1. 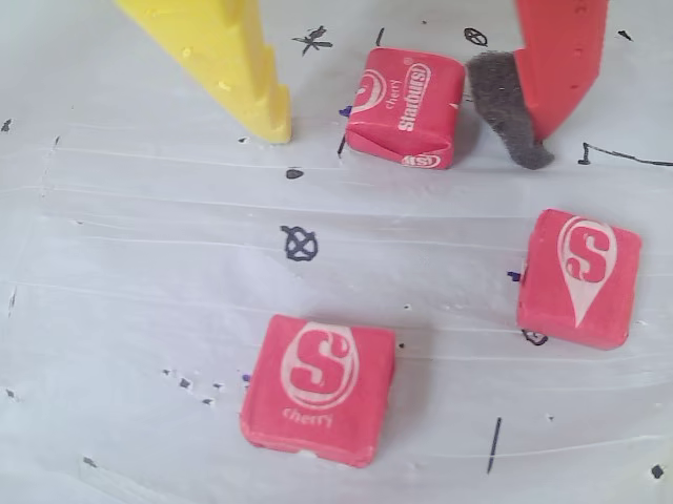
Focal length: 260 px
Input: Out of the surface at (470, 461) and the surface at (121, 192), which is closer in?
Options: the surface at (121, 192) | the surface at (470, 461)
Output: the surface at (470, 461)
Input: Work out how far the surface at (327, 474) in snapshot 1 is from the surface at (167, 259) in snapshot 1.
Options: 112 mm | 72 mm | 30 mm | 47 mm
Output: 112 mm
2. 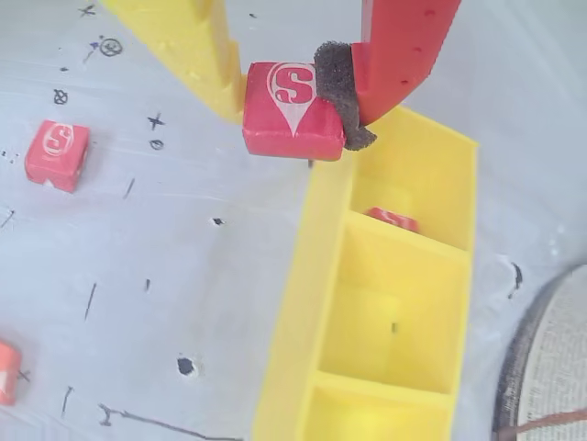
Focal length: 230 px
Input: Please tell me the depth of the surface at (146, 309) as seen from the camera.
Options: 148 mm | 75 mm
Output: 148 mm
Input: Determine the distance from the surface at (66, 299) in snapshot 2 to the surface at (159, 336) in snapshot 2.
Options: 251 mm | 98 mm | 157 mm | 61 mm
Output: 61 mm
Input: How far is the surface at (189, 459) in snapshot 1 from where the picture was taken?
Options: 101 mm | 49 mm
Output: 101 mm
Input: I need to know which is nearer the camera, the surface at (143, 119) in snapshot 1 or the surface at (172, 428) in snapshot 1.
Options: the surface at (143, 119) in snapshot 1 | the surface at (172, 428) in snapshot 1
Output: the surface at (172, 428) in snapshot 1
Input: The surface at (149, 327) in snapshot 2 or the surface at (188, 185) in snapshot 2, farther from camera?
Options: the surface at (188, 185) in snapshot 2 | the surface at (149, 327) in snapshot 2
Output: the surface at (188, 185) in snapshot 2
